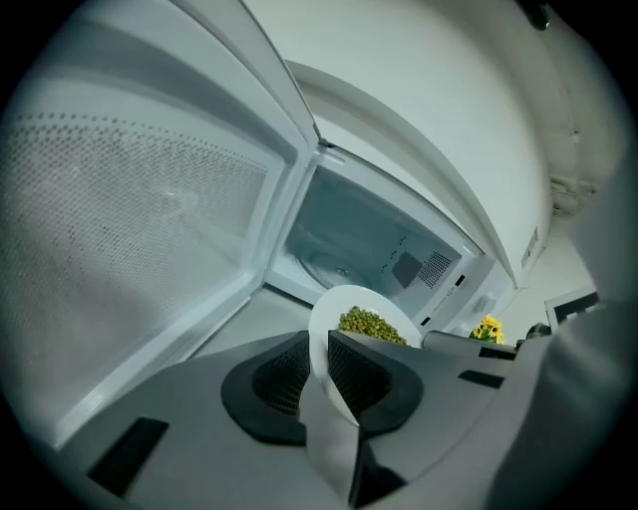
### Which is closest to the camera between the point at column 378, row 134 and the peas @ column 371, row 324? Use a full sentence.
Of the point at column 378, row 134 and the peas @ column 371, row 324, the camera is closer to the peas @ column 371, row 324.

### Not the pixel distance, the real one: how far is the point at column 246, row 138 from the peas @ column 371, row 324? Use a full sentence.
The distance from the point at column 246, row 138 to the peas @ column 371, row 324 is 7.5 in.

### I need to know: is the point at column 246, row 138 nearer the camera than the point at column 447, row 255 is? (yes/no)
Yes.

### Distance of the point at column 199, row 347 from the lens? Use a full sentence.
The point at column 199, row 347 lies at roughly 5.0 in from the camera.

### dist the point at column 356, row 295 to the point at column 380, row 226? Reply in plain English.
Straight-line distance, the point at column 356, row 295 to the point at column 380, row 226: 13.7 in.

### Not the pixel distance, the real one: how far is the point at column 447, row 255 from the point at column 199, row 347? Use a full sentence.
The point at column 199, row 347 lies at a distance from the point at column 447, row 255 of about 16.1 in.

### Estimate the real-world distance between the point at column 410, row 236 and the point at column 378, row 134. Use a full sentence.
In the real scene, the point at column 410, row 236 and the point at column 378, row 134 are separated by 26.9 in, point to point.

